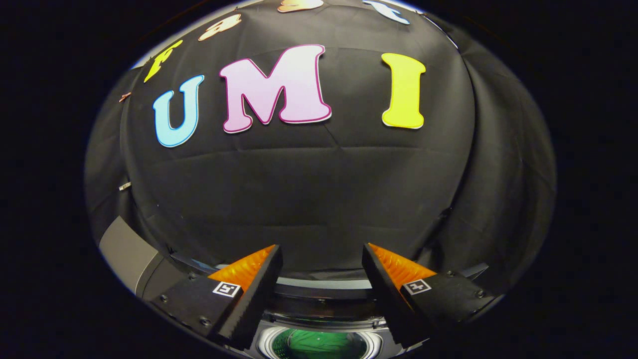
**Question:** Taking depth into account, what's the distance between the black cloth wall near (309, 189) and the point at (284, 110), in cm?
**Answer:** Roughly 29.2 cm.

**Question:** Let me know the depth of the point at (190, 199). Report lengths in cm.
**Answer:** Roughly 56.5 cm.

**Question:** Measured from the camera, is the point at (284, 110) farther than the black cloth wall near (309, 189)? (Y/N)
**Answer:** N.

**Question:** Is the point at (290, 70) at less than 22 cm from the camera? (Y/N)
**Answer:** N.

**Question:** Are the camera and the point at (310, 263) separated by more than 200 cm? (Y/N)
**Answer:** N.

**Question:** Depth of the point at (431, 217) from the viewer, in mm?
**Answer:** Roughly 577 mm.

